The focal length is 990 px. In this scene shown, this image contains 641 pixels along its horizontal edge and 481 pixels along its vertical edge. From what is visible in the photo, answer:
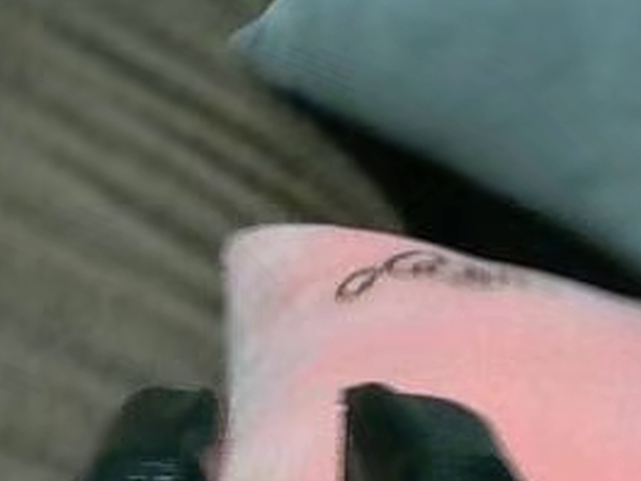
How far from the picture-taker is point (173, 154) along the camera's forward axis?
0.499 m

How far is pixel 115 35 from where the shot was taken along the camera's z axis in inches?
20.06

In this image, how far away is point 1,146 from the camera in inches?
17.64

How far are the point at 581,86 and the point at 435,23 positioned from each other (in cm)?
7.6

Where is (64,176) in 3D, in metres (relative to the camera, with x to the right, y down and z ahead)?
(-0.120, -0.030, 0.457)

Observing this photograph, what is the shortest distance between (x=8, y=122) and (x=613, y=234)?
0.274 m

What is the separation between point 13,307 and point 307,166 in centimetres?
19.2

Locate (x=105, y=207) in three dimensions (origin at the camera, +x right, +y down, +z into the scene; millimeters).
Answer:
(-101, -15, 463)

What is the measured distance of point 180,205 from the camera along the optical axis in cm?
48.8

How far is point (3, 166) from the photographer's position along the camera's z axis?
44.3cm

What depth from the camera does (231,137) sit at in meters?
0.523

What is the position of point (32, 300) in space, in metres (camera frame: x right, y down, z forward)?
(-0.123, 0.025, 0.415)

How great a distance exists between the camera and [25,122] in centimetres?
46.1

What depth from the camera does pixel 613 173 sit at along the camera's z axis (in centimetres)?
43.1

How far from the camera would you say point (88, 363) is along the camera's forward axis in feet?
1.359
